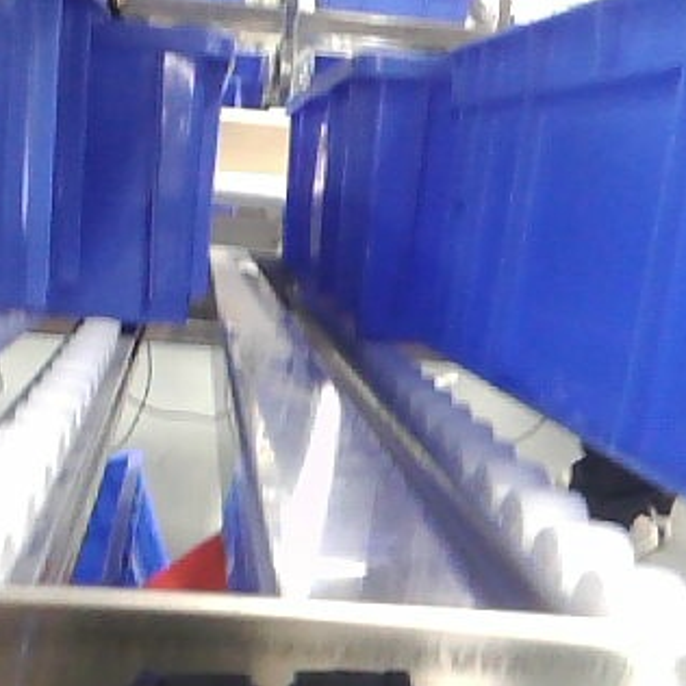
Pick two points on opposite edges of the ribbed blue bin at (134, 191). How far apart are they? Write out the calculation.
Actual size ≈ 17.6 cm
Endpoints: (121, 320), (152, 28)
Apparent size = sqrt((152 - 121)^2 + (320 - 28)^2) = 294 px
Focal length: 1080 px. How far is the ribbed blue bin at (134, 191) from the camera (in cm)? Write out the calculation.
Depth = focal length * actual size / apparent size = 1080 * 17.6 / 294 = 64.7 cm
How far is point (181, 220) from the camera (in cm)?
67.9
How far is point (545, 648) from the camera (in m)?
0.210
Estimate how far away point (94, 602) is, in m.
0.198
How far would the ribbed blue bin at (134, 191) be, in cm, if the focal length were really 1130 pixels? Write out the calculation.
Depth = focal length * actual size / apparent size = 1130 * 17.6 / 294 = 67.6 cm
